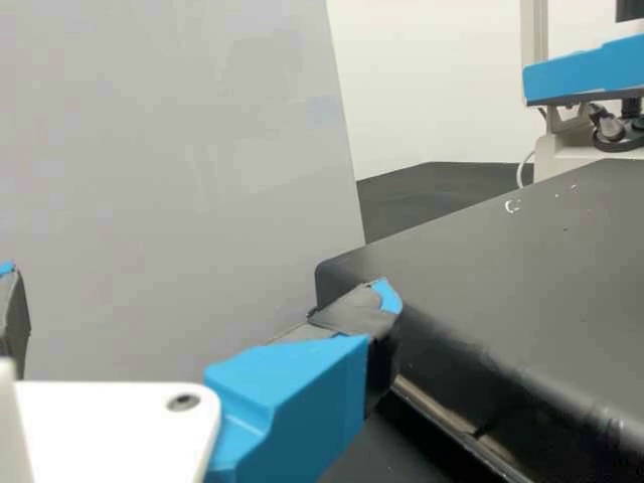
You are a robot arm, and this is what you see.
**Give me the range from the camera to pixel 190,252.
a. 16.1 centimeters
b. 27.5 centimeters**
b. 27.5 centimeters

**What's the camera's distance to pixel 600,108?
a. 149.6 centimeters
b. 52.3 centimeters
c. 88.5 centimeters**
b. 52.3 centimeters

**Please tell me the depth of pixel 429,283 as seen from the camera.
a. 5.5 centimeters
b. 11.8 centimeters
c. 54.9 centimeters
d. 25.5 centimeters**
d. 25.5 centimeters

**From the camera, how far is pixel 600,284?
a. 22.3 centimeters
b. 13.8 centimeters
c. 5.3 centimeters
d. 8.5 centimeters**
a. 22.3 centimeters

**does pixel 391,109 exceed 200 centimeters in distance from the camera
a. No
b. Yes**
a. No

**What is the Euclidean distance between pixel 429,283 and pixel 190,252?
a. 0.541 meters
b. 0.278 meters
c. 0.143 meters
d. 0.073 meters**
c. 0.143 meters

